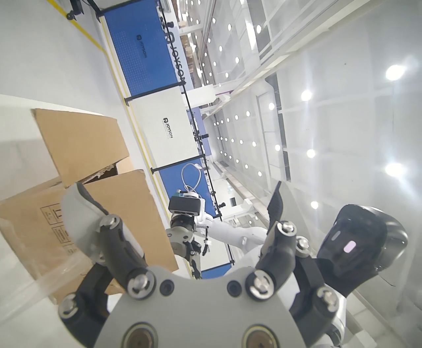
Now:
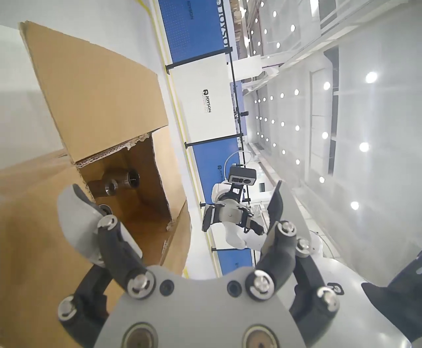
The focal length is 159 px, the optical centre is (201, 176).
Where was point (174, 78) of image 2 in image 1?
[133, 109]
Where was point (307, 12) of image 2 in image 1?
[247, 46]
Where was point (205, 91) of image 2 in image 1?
[165, 119]
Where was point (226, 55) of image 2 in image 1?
[180, 87]
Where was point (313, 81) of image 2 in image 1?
[260, 103]
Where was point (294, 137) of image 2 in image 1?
[253, 152]
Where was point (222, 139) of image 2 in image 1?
[186, 161]
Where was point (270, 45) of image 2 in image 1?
[220, 75]
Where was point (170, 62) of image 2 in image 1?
[129, 95]
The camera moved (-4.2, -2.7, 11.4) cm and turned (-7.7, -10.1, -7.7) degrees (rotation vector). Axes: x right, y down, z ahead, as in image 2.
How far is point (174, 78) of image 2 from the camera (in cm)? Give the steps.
Match in image 1: (133, 109)
Lens distortion: small
With the camera's turn undone = (133, 109) rotated by (7.7, 10.1, 7.7) degrees = (171, 80)
Parallax in x = 171 - 174 = -3 px, too small to triangulate
Estimated depth: about 273.7 cm
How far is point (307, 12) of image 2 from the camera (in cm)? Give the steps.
Match in image 1: (247, 46)
Lens distortion: too large to triangulate
Estimated depth: about 364.2 cm
